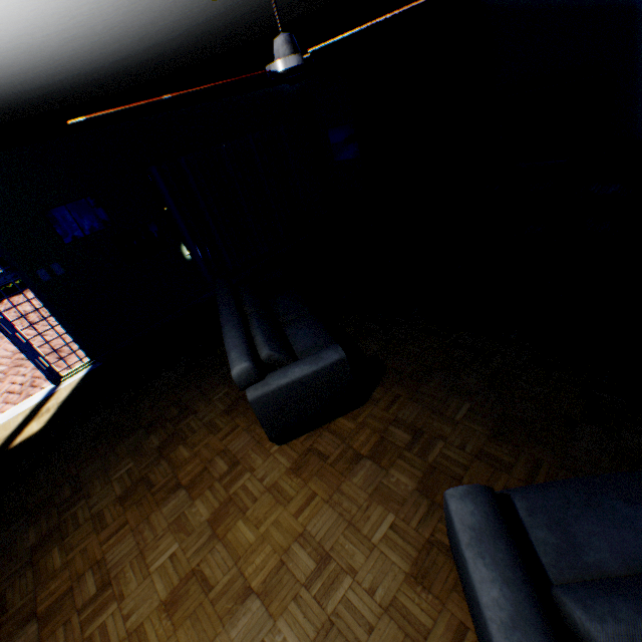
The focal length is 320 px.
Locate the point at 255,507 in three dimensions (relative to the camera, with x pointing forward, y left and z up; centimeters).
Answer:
(272, 56, -158)

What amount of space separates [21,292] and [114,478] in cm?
1155

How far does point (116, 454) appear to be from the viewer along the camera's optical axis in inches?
144

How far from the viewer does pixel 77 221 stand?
16.2 ft

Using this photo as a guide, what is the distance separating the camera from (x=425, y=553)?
2.15 m

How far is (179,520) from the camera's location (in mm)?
2803

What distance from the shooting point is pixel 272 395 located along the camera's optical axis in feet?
9.20

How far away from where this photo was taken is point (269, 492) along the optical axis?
110 inches

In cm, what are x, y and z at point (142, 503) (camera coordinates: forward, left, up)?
(304, 169, -172)

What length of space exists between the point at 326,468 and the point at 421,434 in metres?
0.90

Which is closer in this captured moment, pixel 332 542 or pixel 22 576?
pixel 332 542

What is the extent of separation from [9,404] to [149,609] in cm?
517

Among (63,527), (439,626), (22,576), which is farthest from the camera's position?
(63,527)

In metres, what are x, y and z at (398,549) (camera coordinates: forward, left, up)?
(2.21, -0.53, -1.57)

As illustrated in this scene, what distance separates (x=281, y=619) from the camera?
2059mm

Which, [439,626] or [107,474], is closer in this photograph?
[439,626]

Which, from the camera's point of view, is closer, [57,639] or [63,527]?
[57,639]

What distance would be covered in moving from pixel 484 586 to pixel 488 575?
0.05 meters

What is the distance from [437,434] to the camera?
2.83 m

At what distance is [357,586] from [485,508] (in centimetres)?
111

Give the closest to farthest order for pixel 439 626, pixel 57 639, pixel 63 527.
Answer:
pixel 439 626 → pixel 57 639 → pixel 63 527

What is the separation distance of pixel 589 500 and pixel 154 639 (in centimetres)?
281

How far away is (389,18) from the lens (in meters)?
1.20
